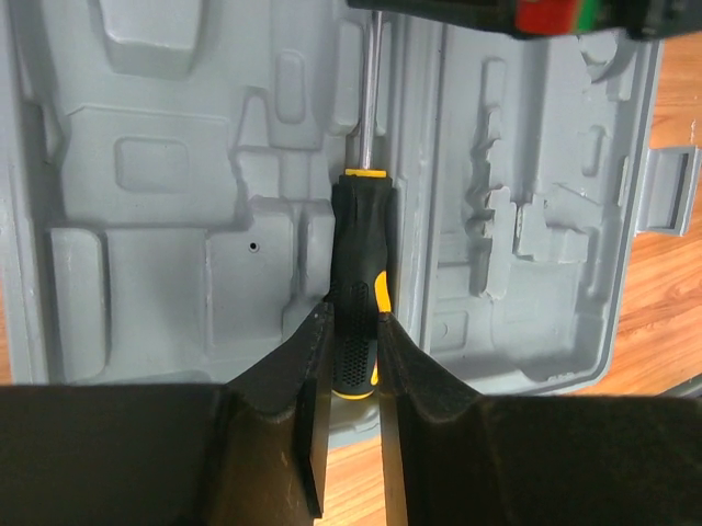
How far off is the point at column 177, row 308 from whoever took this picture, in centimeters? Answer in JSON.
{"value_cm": 13.7}

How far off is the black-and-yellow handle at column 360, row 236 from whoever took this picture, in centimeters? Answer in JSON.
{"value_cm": 14.4}

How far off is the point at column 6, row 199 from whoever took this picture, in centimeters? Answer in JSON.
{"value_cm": 11.4}

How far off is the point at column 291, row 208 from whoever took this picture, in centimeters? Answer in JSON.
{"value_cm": 14.7}

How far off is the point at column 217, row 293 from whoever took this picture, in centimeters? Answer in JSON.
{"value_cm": 14.0}

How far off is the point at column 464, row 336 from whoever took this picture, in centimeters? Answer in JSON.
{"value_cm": 19.6}

